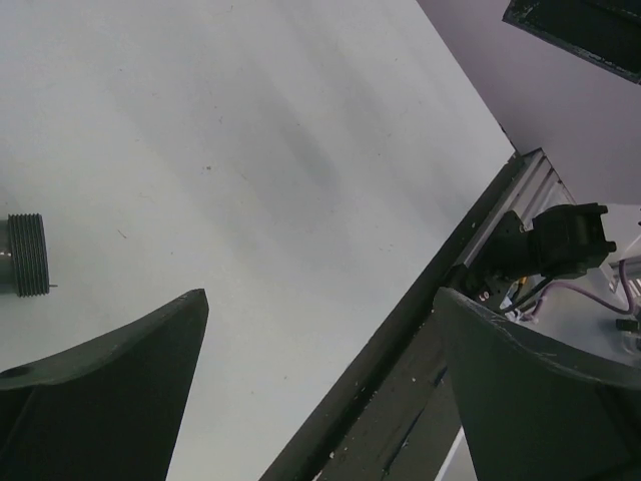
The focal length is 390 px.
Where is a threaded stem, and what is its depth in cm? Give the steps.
Position in the image: (25, 227)
Opposite edges: (24, 215), (33, 294)
Size in pixels = sqrt((33 - 24)**2 + (294 - 215)**2) = 80 px
Actual size ~ 5.3 cm
Depth = focal length * actual size / size in pixels = 390 * 5.3 / 80 = 25.8 cm
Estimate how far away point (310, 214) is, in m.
0.433
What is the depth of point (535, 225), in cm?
50.2
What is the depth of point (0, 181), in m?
0.291
